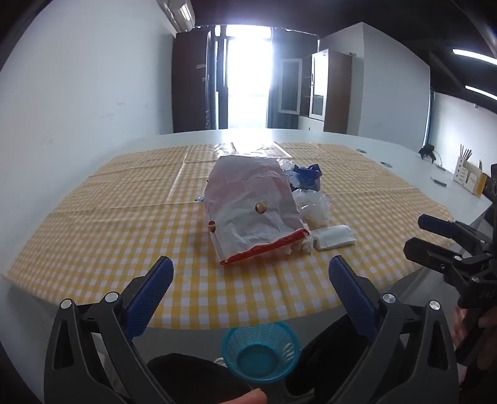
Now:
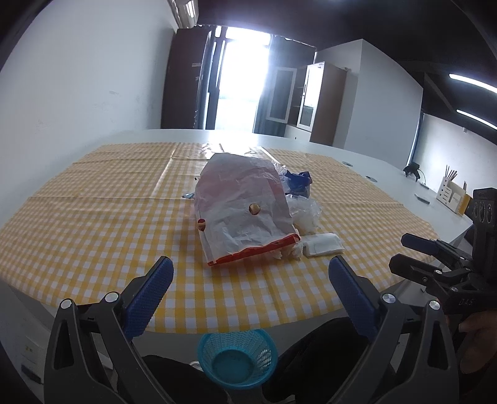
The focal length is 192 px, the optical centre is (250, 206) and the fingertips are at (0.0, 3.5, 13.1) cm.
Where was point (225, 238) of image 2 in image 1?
[234, 238]
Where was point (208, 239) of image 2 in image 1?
[219, 239]
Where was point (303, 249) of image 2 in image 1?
[313, 243]
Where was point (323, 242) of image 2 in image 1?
[334, 234]
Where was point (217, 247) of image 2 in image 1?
[227, 246]
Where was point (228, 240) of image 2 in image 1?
[237, 239]
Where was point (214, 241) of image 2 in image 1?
[224, 241]
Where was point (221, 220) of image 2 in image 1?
[230, 221]
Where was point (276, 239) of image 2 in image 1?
[285, 235]
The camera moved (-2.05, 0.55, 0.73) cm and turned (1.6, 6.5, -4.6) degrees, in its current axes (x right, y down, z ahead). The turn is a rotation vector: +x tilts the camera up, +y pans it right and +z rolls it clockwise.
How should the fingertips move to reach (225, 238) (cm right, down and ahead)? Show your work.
In image 1: (234, 238)
Lens distortion: small
Without the rotation = (234, 238) rotated by (-1.6, -6.5, 4.6) degrees = (209, 242)
Parallax in x = 209 - 225 = -16 px
Pixels from centre = 209 - 250 = -41 px
Depth = (focal length * move right - pixels from centre * move ahead) / parallax = (192 * (-2.05) - (-41) * 0.73) / (-16) = (-393.6 - (-29.93)) / (-16) = -363.67 / (-16) = 22.7 cm
Right of the camera ≈ -3.0 cm
Down from the camera ≈ 4.0 cm
From the fingertips = (right, down, depth) - fingertips = (-3.0, 4.0, 22.7) - (0.0, 3.5, 13.1) = (-3.0, 0.5, 9.6) cm
Would the fingertips close on that exact spot? no
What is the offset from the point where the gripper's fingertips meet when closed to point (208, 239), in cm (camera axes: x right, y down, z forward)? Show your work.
In image 1: (219, 239)
Lens distortion: small
Without the rotation = (219, 239) rotated by (-1.6, -6.5, 4.6) degrees = (193, 242)
Parallax in x = 193 - 208 = -15 px
Pixels from centre = 193 - 250 = -57 px
Depth = (focal length * move right - pixels from centre * move ahead) / parallax = (192 * (-2.05) - (-57) * 0.73) / (-15) = (-393.6 - (-41.61)) / (-15) = -351.99 / (-15) = 23.5 cm
Right of the camera ≈ -5.3 cm
Down from the camera ≈ 4.2 cm
From the fingertips = (right, down, depth) - fingertips = (-5.3, 4.2, 23.5) - (0.0, 3.5, 13.1) = (-5.3, 0.7, 10.4) cm
Would the fingertips close on that exact spot? no
